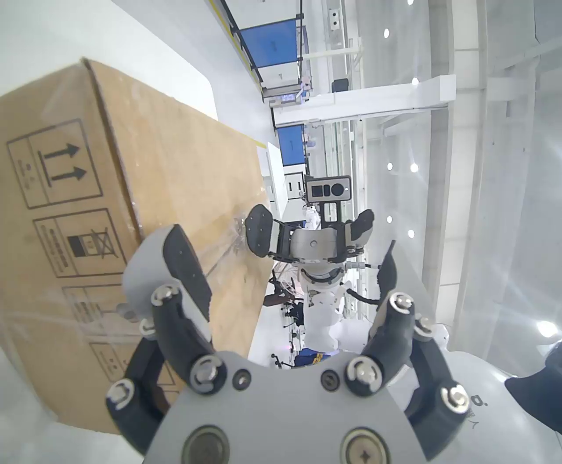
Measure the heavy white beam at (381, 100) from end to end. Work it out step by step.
Real size ≈ 381.4 cm
Opposite edges: (274, 118), (455, 89)
Size in pixels = √((455 − 274)² + (118 − 89)²) = 183 px
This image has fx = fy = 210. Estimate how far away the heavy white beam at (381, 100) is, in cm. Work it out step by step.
Distance = focal length × real size ÷ size in pixels = 210 × 381.4 ÷ 183 = 437.7 cm
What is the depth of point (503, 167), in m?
3.415
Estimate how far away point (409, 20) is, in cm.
373.0
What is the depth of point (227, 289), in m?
0.194
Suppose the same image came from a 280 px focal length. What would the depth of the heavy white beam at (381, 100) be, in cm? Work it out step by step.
Distance = focal length × real size ÷ size in pixels = 280 × 381.4 ÷ 183 = 583.6 cm
